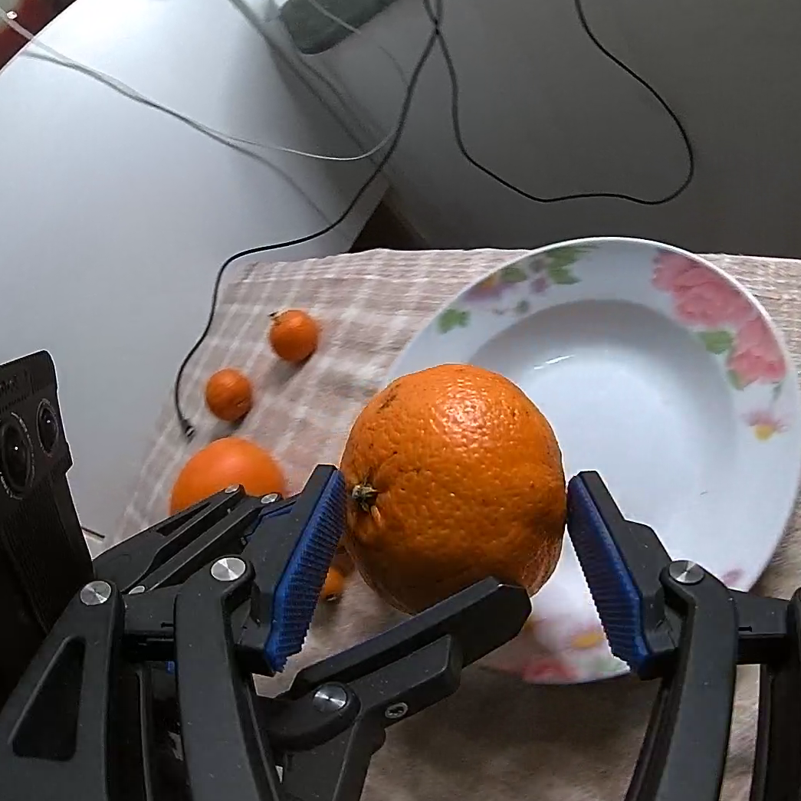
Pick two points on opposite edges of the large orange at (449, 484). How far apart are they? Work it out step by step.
Real span: about 5.2 cm
Edges: (347, 502), (562, 466)
Span in pixels = sqrt((562 - 347)^2 + (502 - 466)^2) = 218 px
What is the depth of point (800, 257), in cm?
44.6
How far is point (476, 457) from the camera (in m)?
0.100
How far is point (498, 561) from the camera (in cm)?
9.6
